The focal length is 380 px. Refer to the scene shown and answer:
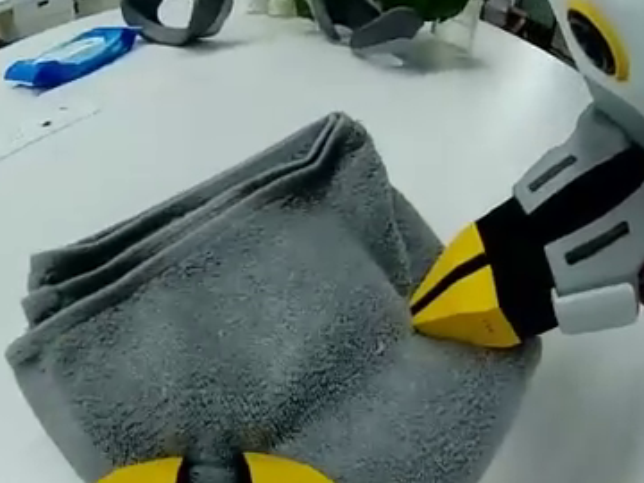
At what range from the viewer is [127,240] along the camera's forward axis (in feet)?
0.46

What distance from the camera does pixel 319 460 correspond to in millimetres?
109

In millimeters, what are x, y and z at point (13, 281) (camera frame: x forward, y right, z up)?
(157, -167, -18)

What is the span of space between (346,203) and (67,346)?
0.422 ft

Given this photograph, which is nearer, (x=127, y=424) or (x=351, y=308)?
(x=127, y=424)

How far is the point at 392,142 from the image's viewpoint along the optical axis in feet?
1.02

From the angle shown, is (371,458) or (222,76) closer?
(371,458)

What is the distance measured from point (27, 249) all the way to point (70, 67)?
308 mm

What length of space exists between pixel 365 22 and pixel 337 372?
22.14 inches

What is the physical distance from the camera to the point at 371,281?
15.8 centimetres

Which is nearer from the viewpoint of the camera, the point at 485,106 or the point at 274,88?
the point at 274,88

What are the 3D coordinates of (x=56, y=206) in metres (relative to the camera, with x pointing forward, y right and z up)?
(0.204, -0.170, 0.028)

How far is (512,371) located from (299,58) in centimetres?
42.5

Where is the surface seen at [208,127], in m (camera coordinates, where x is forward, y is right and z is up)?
(0.289, -0.088, 0.094)

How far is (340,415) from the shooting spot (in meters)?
0.12

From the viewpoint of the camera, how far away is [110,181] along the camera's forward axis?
0.23 m

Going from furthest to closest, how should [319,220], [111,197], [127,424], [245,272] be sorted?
1. [111,197]
2. [319,220]
3. [245,272]
4. [127,424]

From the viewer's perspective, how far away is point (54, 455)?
0.341 feet

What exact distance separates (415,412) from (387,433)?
14 millimetres

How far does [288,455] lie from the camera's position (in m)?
0.11

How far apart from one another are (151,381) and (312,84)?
348 millimetres

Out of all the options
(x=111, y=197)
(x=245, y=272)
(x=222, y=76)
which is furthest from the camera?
(x=222, y=76)

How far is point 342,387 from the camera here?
128 mm
